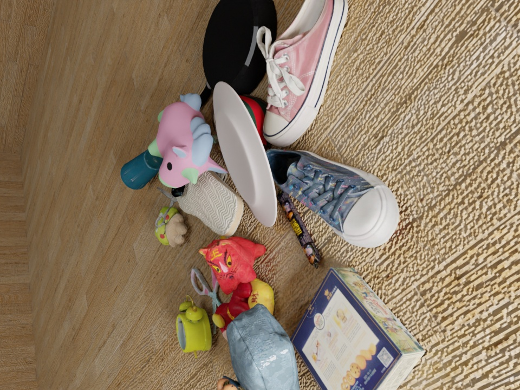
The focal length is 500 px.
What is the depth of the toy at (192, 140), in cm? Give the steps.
Edge pixels: (166, 106), (195, 184)
Physical size parallel to the image plane ≈ 15.8 cm
Size in pixels = √((195 − 166)² + (184 − 106)²) = 83 px
Distance from the camera = focal length × physical size / size in pixels = 500 × 15.8 / 83 = 95.2 cm
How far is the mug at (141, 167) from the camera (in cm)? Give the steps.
Edge pixels: (128, 187), (161, 157)
Physical size parallel to the image plane ≈ 11.3 cm
Size in pixels = √((161 − 128)² + (187 − 157)²) = 45 px
Distance from the camera = focal length × physical size / size in pixels = 500 × 11.3 / 45 = 125.6 cm
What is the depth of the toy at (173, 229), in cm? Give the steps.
Edge pixels: (172, 206), (172, 247)
Physical size parallel to the image plane ≈ 9.2 cm
Size in pixels = 247 − 206 = 41 px
Distance from the camera = focal length × physical size / size in pixels = 500 × 9.2 / 41 = 112.2 cm
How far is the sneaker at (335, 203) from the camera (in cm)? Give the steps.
Edge pixels: (270, 149), (386, 242)
Physical size parallel to the image plane ≈ 19.6 cm
Size in pixels = √((386 − 270)² + (242 − 149)²) = 149 px
Distance from the camera = focal length × physical size / size in pixels = 500 × 19.6 / 149 = 65.8 cm
